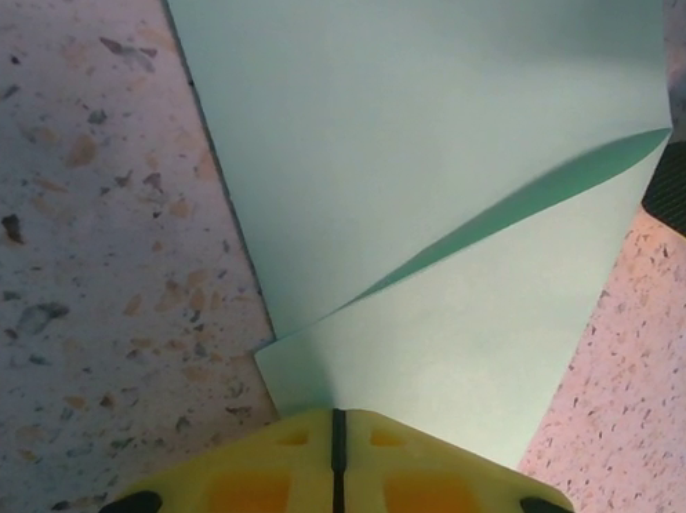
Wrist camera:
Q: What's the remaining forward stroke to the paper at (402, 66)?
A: 0.024 m.
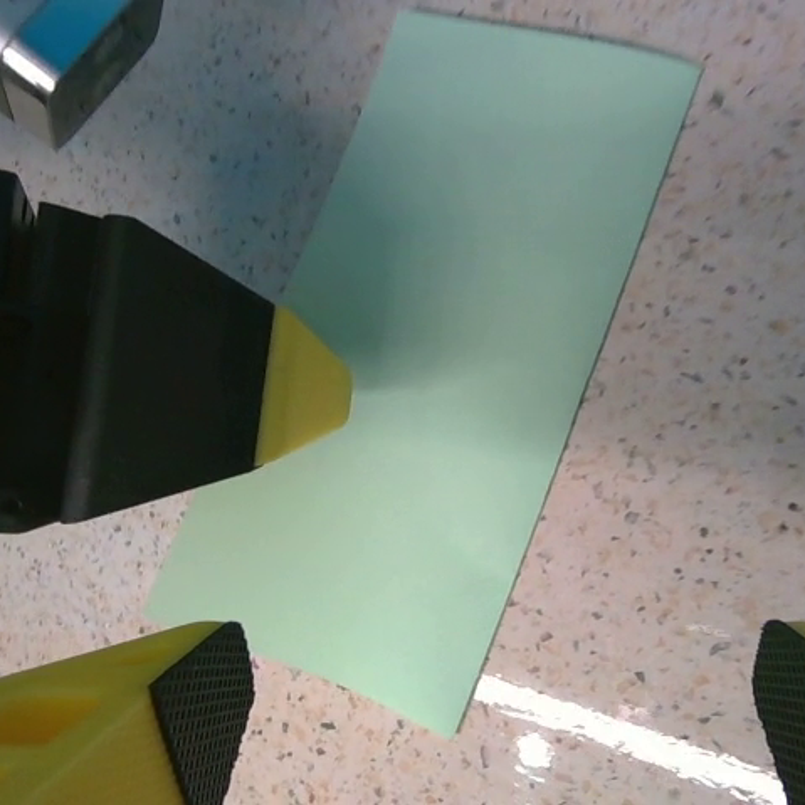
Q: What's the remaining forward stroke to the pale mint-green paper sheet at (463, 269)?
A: 0.120 m.
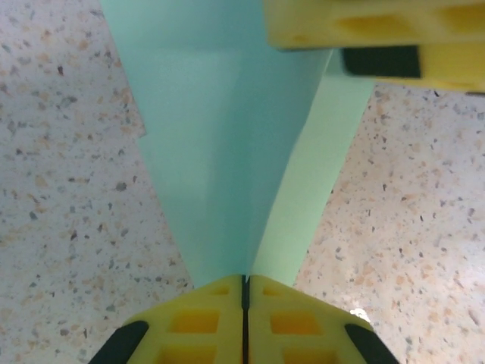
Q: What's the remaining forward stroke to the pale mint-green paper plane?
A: 0.044 m.
